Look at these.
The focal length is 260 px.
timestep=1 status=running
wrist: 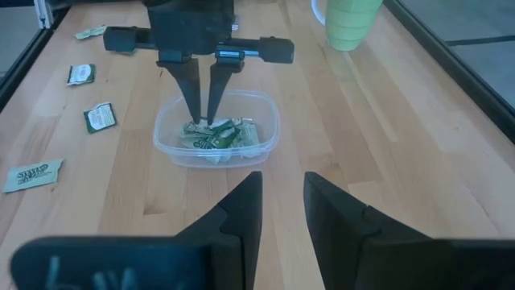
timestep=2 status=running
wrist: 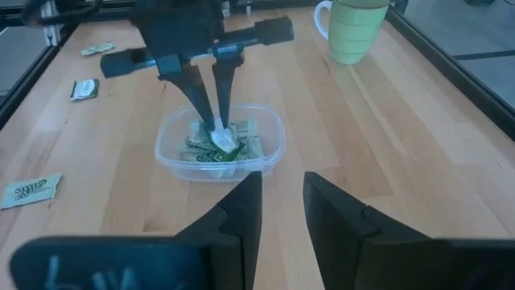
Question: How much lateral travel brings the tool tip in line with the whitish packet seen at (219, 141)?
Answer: left 5.5 centimeters

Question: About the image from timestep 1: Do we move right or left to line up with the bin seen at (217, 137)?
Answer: left

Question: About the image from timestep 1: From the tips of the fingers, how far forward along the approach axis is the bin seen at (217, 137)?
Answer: ~21.1 centimeters

